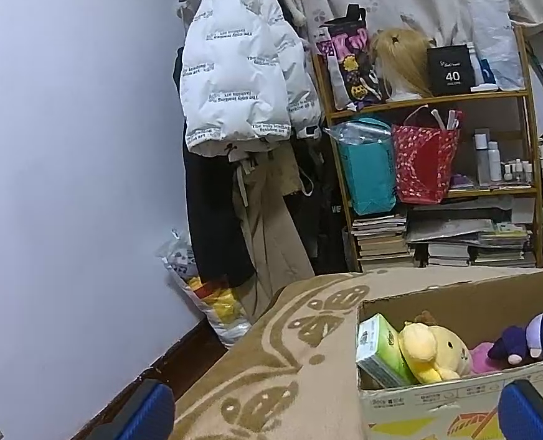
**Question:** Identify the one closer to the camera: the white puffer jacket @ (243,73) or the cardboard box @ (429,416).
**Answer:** The cardboard box, by the look of it.

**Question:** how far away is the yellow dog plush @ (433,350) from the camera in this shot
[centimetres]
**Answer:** About 26.8 cm from the camera.

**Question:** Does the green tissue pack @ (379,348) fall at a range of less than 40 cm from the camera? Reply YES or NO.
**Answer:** YES

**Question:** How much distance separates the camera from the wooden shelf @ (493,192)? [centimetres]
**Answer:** 109.9 cm.

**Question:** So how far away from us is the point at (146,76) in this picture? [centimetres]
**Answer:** It's 134.6 cm away.

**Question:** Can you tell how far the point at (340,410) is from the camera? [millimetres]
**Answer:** The depth is 394 mm.

